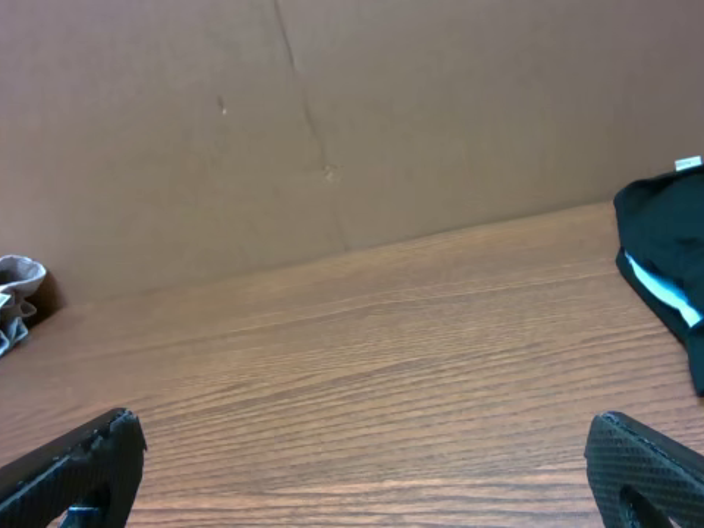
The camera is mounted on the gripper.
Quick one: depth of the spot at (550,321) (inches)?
Around 15.8 in.
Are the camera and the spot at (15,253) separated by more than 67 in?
no
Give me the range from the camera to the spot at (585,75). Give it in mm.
Roughly 513 mm.
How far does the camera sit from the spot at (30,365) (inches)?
Roughly 23.9 in.
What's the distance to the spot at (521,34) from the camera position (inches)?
It's roughly 19.6 in from the lens.
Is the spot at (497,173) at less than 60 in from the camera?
yes
